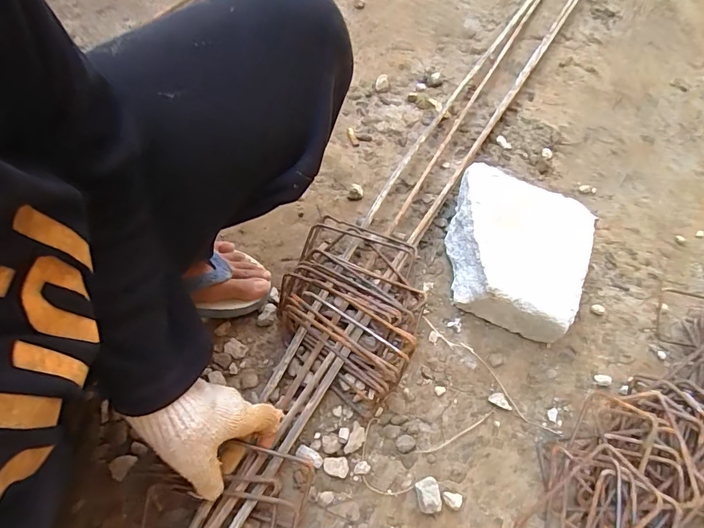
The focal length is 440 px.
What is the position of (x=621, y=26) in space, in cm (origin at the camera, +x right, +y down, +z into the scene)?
(62.2, -54.7, 95.5)

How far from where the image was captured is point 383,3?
97.4cm

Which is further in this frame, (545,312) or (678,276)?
(678,276)

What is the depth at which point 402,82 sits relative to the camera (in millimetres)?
830

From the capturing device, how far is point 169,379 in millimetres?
366

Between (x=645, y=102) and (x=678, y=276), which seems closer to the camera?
(x=678, y=276)

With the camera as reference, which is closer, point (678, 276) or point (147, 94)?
point (147, 94)

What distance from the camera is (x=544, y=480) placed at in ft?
1.579

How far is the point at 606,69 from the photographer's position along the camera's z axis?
865 mm

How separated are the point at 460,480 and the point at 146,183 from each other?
1.421 ft

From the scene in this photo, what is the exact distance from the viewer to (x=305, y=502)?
1.529ft

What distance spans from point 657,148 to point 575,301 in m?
0.486

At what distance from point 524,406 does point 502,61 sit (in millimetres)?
687

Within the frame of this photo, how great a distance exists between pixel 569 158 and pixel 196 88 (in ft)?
2.137

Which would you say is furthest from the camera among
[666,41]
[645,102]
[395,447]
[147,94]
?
[666,41]

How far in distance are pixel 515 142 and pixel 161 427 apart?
0.686m

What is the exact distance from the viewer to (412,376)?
1.745 ft

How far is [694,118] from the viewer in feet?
2.654

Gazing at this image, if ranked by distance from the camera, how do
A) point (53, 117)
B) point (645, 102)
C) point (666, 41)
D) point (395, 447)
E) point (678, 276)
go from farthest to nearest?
point (666, 41), point (645, 102), point (678, 276), point (395, 447), point (53, 117)

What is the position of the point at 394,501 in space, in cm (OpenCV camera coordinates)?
(4.8, 25.9, 47.4)

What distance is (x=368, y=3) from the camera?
96.6cm

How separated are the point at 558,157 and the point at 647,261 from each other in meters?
0.232

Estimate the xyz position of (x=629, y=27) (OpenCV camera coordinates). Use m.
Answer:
(0.641, -0.546, 0.954)
